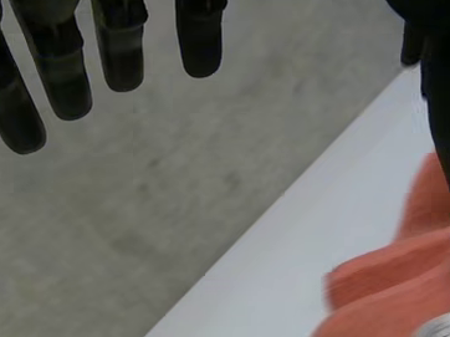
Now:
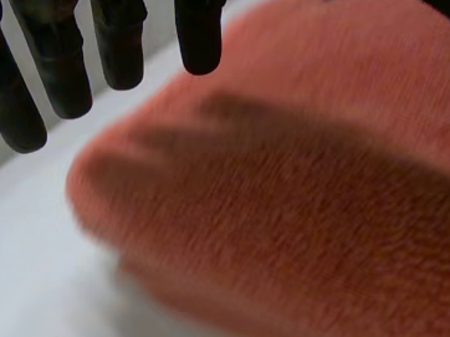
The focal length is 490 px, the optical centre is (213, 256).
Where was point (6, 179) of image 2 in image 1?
out of view
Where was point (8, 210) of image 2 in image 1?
out of view
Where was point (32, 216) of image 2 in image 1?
out of view
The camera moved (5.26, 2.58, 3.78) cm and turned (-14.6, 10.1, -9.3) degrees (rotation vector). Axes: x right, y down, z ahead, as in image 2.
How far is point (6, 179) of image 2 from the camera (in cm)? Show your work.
Same point in image 1: out of view, so can't triangulate
Depth ≈ 55.9 cm
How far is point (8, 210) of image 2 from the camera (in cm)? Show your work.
Same point in image 1: out of view, so can't triangulate
Depth ≈ 43.8 cm
